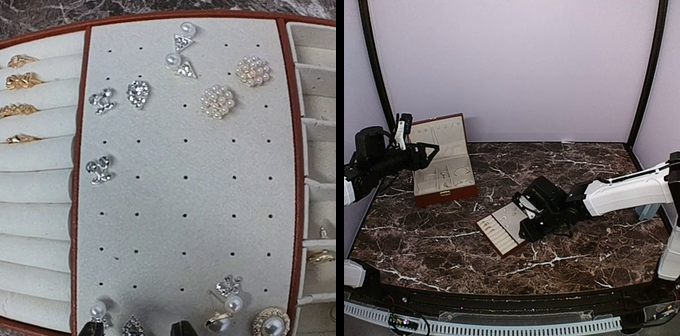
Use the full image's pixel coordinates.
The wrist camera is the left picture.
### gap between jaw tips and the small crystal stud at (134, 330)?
1.2 centimetres.

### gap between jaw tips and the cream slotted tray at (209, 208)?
5.4 centimetres.

